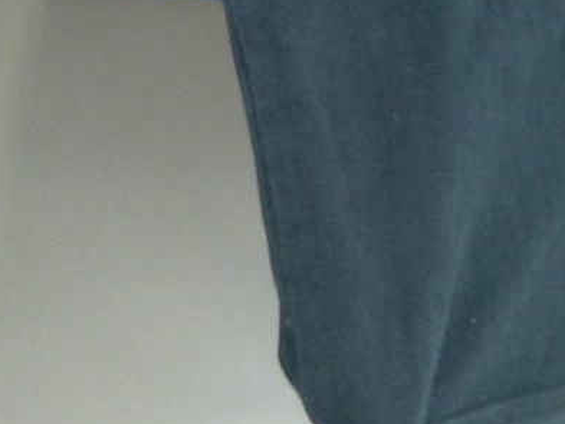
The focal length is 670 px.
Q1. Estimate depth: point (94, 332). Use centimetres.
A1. 32.4

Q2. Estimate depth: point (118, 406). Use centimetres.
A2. 34.7

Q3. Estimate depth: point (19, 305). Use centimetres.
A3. 30.7

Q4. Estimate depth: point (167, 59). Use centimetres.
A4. 27.5

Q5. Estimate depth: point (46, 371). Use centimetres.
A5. 32.6

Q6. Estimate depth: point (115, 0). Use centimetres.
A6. 25.9

